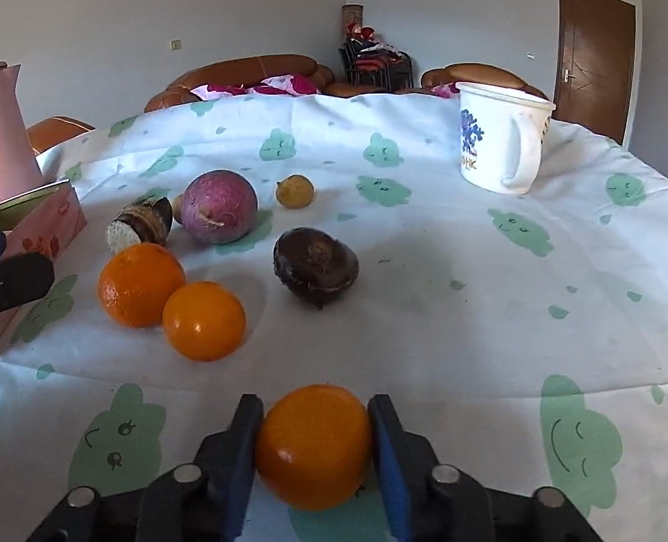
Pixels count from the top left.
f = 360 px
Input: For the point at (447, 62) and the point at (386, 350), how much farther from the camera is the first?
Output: 133.0 inches
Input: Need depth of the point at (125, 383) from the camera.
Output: 5.5 inches
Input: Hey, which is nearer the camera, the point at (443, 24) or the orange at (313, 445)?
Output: the orange at (313, 445)
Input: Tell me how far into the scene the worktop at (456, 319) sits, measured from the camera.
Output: 6.7 inches
